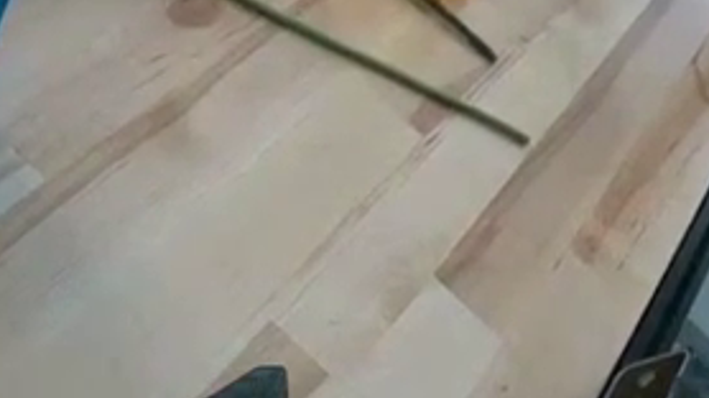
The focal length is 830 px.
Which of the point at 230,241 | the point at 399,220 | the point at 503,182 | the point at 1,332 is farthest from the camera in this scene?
the point at 503,182

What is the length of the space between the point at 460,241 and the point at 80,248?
0.162 meters

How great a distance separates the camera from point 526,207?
0.400 m

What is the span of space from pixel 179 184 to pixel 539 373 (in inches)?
6.79

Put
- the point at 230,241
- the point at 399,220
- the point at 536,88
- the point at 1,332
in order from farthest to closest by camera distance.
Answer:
1. the point at 536,88
2. the point at 399,220
3. the point at 230,241
4. the point at 1,332

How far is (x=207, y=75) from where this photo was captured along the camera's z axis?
36.1 centimetres

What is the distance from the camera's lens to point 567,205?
1.353 ft

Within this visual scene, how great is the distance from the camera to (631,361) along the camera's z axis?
15.02 inches

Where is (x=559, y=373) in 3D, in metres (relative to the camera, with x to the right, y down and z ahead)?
(0.092, 0.078, 0.360)

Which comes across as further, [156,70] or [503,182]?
[503,182]

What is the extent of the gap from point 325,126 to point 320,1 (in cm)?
7.2

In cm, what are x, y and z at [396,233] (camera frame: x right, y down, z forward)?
(1.9, 1.5, 36.2)

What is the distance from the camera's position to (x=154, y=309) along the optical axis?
30.1 centimetres

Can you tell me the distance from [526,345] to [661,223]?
12.8 cm

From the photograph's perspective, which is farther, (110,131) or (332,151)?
(332,151)

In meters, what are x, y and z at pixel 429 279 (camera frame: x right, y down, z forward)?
(0.033, 0.035, 0.356)

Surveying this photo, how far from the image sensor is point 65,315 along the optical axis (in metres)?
0.288

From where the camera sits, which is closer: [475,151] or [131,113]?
[131,113]

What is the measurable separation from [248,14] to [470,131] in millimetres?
118

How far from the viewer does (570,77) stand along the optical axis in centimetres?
46.0

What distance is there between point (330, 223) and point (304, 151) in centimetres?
3.5

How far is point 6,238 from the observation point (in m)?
0.293

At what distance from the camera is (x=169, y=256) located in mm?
314
